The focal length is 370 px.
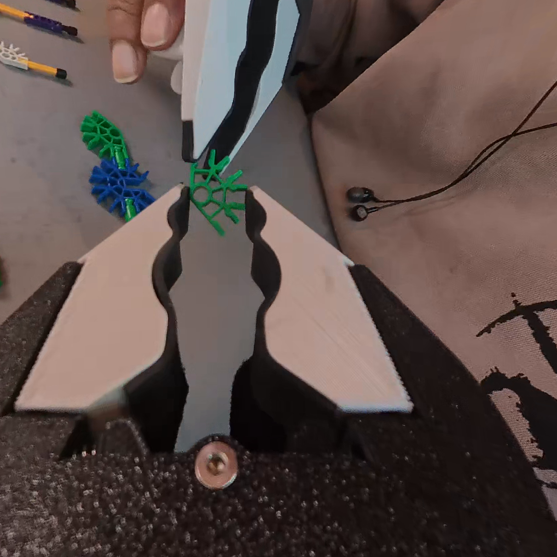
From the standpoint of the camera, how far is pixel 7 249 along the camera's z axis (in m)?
0.147

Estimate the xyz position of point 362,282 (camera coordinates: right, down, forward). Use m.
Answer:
(0.019, 0.000, 0.096)

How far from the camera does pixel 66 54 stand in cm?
20.9

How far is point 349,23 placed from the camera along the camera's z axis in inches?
13.76

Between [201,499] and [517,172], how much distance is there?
250 mm

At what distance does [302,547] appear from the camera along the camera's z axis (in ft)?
0.165

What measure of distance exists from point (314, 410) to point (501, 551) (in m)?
0.028

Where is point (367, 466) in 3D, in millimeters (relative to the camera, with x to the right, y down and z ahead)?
(12, 26, 59)

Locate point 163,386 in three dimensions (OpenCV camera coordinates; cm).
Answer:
(-2.3, 2.0, 7.1)

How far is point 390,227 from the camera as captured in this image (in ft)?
0.906

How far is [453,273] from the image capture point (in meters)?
0.249

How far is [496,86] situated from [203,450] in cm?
27.1

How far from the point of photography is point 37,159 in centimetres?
17.1

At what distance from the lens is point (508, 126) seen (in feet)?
0.770

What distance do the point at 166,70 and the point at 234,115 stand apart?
163mm

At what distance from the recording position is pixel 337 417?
69 mm
